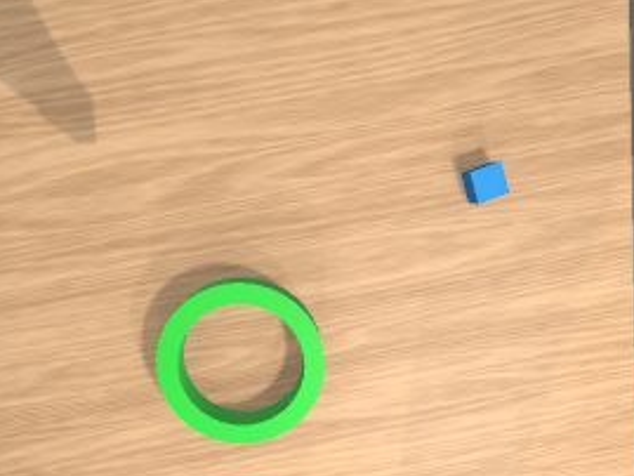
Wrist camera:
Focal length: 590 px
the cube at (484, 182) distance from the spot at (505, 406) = 14.9 cm
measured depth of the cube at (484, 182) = 35.4 cm
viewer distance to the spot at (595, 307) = 38.3 cm
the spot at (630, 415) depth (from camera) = 39.0 cm
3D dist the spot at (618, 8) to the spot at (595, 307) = 17.1 cm
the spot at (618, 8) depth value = 37.0 cm
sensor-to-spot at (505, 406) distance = 38.5 cm
